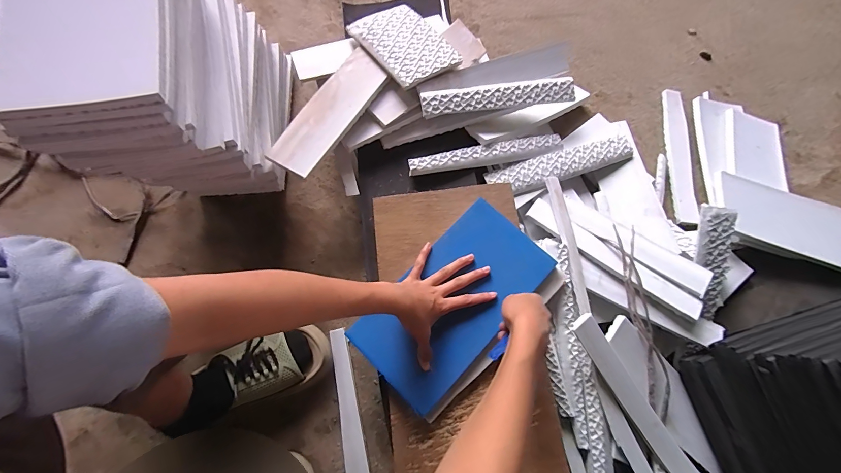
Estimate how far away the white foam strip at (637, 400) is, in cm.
50.7
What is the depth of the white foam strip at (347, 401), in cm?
55.3
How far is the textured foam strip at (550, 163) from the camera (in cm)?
63.5
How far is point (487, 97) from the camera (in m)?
0.611
